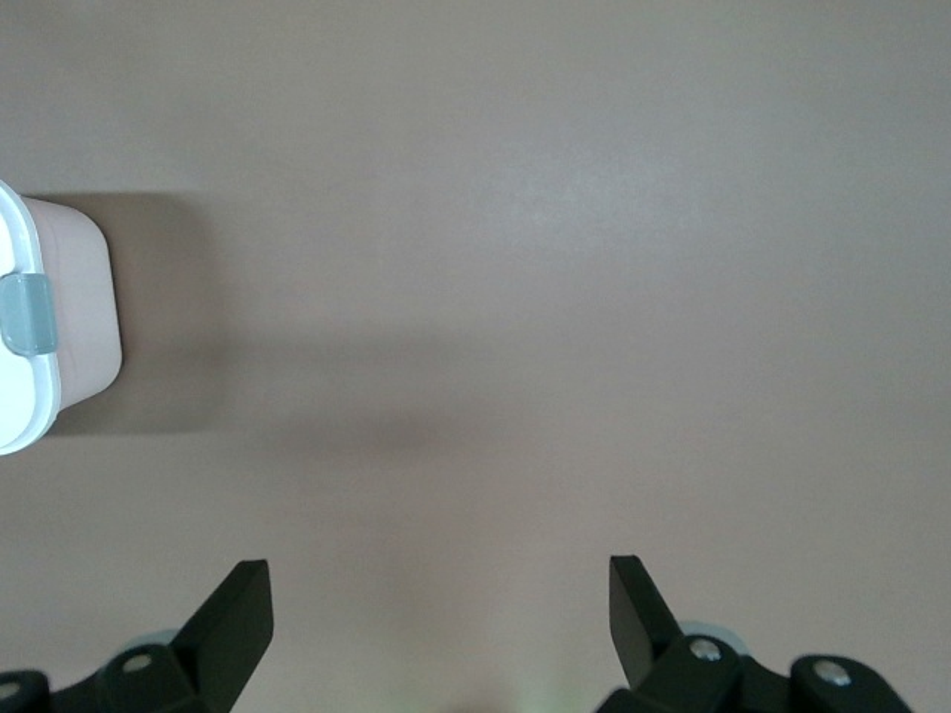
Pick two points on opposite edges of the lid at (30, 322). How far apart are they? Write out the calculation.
True span: about 19.1 cm
Edges: (30, 214), (30, 443)
Span in pixels = 443 - 214 = 229 px
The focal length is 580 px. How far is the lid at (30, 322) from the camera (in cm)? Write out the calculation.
Depth = focal length * true span / span in pixels = 580 * 19.1 / 229 = 48.4 cm
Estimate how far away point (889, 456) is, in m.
0.619
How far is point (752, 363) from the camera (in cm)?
60.4
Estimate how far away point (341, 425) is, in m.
0.626
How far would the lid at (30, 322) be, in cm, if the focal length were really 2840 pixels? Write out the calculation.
Depth = focal length * true span / span in pixels = 2840 * 19.1 / 229 = 236.9 cm
